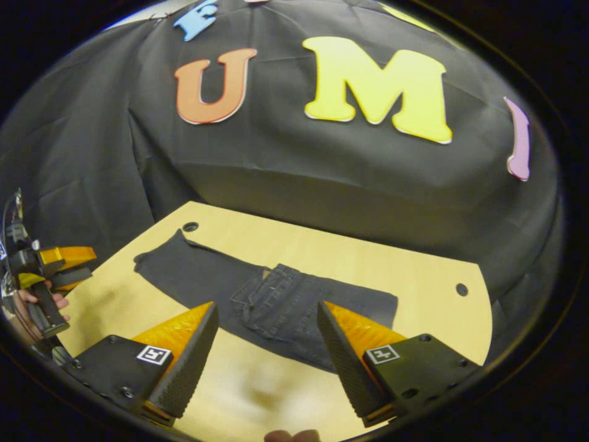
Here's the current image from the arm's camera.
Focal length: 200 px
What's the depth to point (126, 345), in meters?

About 0.05 m from the camera.

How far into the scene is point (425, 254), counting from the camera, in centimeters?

Depth: 50 cm.

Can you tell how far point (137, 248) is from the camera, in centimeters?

Close to 42 cm.

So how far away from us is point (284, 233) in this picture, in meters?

It's roughly 0.56 m from the lens.

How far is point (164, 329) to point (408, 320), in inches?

Just about 17 in.

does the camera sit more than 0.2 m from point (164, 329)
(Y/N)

N

